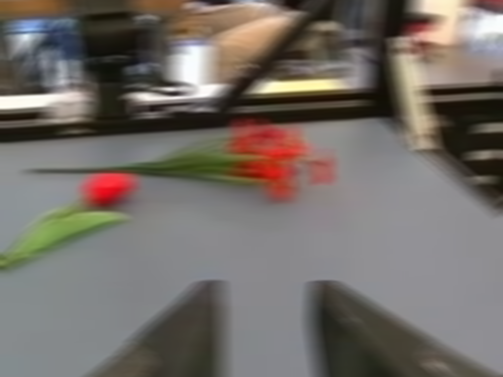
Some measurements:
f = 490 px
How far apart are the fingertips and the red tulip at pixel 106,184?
The fingertips are 372mm from the red tulip at pixel 106,184.
